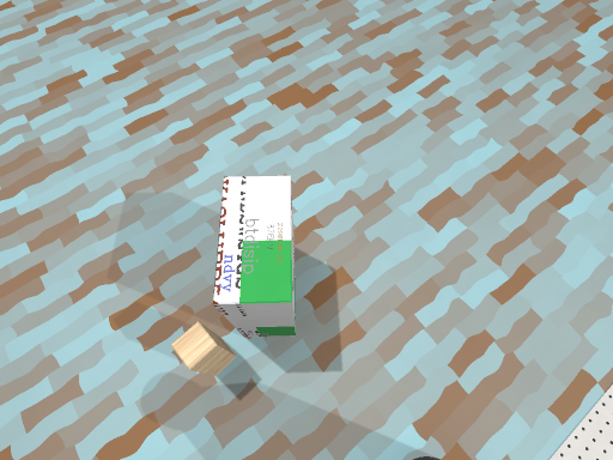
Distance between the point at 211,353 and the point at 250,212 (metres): 0.094
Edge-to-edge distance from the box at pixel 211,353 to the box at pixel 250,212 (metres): 0.014
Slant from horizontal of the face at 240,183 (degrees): 1
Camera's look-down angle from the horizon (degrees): 65
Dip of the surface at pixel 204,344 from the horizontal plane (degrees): 1
